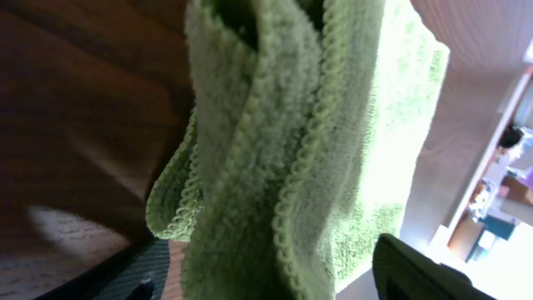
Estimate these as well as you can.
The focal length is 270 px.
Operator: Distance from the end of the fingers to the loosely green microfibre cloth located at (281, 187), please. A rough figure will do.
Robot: About 4 centimetres from the loosely green microfibre cloth located at (281, 187).
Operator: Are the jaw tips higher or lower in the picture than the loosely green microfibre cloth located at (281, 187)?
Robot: The jaw tips are lower in the picture.
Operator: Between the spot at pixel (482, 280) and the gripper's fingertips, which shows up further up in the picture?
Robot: In the picture, the gripper's fingertips appear further up.
